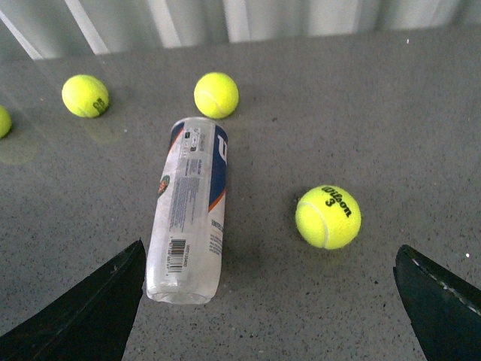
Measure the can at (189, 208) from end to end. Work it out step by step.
True size ≈ 21.4 cm
Opposite edges: (179, 303), (200, 117)
Size in pixels = √((200 − 179)² + (303 − 117)²) = 187 px
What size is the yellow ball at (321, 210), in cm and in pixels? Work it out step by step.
True size ≈ 6.3 cm
Opposite edges: (305, 194), (351, 240)
Size in pixels = √((351 − 305)² + (240 − 194)²) = 65 px
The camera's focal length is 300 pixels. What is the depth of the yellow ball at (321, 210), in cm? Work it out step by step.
Distance = focal length × true size ÷ size in pixels = 300 × 6.3 ÷ 65 = 29.1 cm
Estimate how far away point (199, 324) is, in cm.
30.0
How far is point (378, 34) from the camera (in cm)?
56.3
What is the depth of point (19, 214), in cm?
41.1
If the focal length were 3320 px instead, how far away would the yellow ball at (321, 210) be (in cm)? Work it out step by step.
Distance = focal length × true size ÷ size in pixels = 3320 × 6.3 ÷ 65 = 321.8 cm
